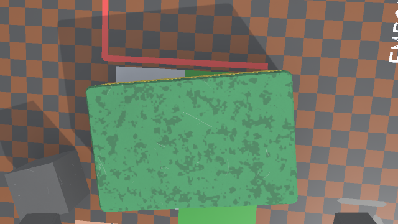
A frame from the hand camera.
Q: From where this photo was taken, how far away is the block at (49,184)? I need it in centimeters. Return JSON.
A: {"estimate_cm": 20.6}
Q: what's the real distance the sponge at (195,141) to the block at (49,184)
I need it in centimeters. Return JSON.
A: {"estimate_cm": 9.5}
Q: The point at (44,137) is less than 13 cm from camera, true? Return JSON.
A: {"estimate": false}
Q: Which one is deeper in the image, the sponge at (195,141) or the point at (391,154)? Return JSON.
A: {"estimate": "point at (391,154)"}
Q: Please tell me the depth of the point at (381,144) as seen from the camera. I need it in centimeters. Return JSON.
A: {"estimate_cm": 21.8}
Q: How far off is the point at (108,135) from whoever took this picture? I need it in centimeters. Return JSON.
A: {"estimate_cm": 19.1}
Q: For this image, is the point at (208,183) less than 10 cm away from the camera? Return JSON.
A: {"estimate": false}
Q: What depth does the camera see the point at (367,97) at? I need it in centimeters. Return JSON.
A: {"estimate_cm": 21.4}
